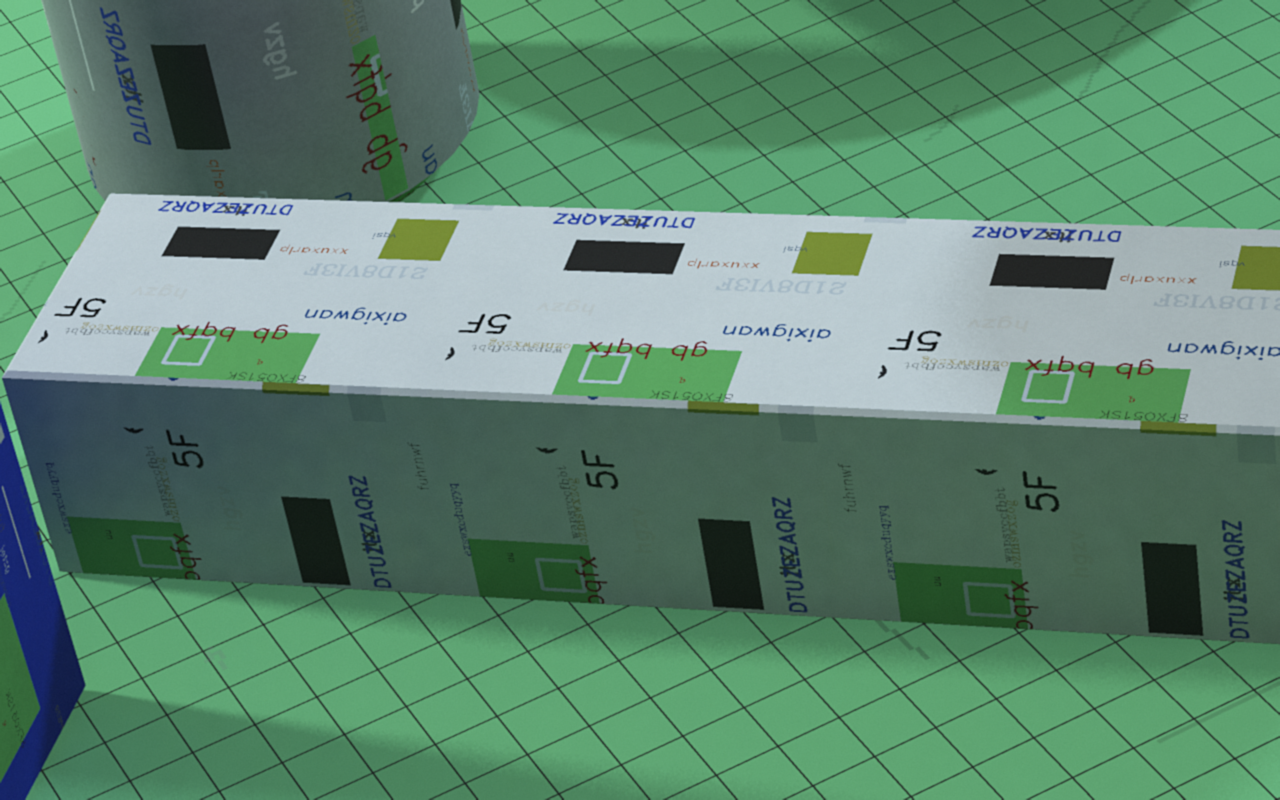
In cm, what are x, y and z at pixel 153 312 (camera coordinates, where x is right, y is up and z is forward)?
(-7.1, 1.3, 59.7)

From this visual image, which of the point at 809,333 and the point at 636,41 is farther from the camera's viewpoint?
the point at 636,41

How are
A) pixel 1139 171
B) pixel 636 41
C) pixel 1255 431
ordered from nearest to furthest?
1. pixel 1255 431
2. pixel 1139 171
3. pixel 636 41

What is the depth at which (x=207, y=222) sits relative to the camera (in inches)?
24.14

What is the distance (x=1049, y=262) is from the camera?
57.5cm

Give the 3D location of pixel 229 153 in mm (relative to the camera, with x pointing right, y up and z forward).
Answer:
(-66, 40, 656)

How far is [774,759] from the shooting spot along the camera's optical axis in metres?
0.559

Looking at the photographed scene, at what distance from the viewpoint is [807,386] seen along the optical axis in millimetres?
560

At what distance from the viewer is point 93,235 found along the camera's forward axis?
0.615 m

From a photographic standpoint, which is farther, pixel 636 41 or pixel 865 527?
pixel 636 41

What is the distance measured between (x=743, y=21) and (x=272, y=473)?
15.8 centimetres

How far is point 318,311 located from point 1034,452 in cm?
10.9

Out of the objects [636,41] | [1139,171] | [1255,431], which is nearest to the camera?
[1255,431]

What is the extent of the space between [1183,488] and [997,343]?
0.110 ft

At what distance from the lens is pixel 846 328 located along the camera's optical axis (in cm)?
57.0

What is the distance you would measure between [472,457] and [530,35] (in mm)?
155

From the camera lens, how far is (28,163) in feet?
2.312

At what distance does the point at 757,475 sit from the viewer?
0.566 metres

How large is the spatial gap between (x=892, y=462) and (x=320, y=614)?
93mm

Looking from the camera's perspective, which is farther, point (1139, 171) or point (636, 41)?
point (636, 41)

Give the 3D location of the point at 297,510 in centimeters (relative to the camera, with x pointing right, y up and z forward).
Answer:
(-5.0, -1.6, 59.2)

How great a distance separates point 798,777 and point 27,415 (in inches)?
5.00

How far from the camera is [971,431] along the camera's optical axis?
1.810ft
